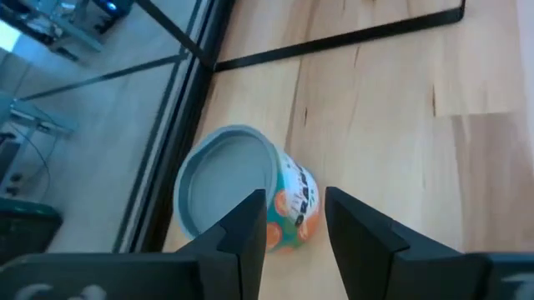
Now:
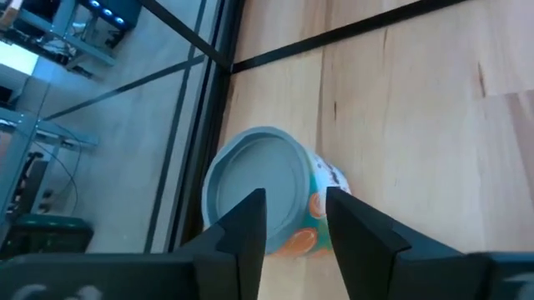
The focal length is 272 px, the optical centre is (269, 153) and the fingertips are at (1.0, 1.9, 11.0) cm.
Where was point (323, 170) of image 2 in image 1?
[292, 171]
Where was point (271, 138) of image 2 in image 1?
[246, 137]
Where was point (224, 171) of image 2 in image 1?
[199, 165]
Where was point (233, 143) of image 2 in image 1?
[209, 139]
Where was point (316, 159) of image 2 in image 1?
[286, 160]
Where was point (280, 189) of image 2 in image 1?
[250, 186]
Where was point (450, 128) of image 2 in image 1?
[403, 142]
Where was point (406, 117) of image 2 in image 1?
[367, 128]
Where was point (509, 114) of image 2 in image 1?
[452, 133]
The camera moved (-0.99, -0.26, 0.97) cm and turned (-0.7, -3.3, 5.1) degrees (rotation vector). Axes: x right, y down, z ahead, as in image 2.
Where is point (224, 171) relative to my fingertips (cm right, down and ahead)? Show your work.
Match in image 1: (199, 165)
Lens distortion: small
Without the rotation = (199, 165) rotated by (0.7, 3.3, -5.1) degrees = (217, 167)
Disparity in x = 217 - 224 = -7 px, too small to triangulate
Depth by eye ≈ 15.3 cm
Right of the camera = (x - centre x) × depth / focal length = (224 - 269) × 15.3 / 272 = -2.5 cm
Down from the camera = (y - centre y) × depth / focal length = (171 - 153) × 15.3 / 272 = 1.0 cm
Offset = (right, down, depth) - fingertips = (-2.5, 1.0, 15.3) - (1.0, 1.9, 11.0) = (-3.5, -0.9, 4.3) cm
Between the fingers? no
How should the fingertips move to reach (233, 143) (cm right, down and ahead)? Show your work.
Match in image 1: (209, 139)
Lens distortion: small
Without the rotation = (209, 139) rotated by (0.7, 3.3, -5.1) degrees = (224, 140)
Disparity in x = 224 - 233 = -9 px, too small to triangulate
Depth by eye ≈ 15.0 cm
Right of the camera = (x - centre x) × depth / focal length = (233 - 269) × 15.0 / 272 = -2.0 cm
Down from the camera = (y - centre y) × depth / focal length = (143 - 153) × 15.0 / 272 = -0.6 cm
Offset = (right, down, depth) - fingertips = (-2.0, -0.6, 15.0) - (1.0, 1.9, 11.0) = (-3.0, -2.5, 4.0) cm
Between the fingers? no
